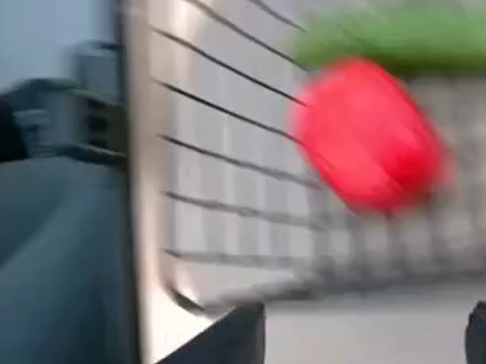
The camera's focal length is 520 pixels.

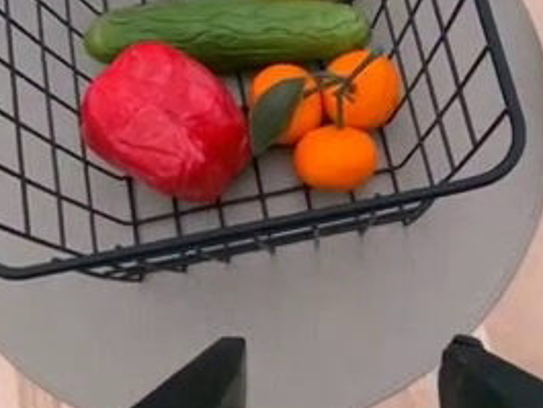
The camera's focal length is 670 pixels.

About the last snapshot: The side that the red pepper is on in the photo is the left.
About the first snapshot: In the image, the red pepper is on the right.
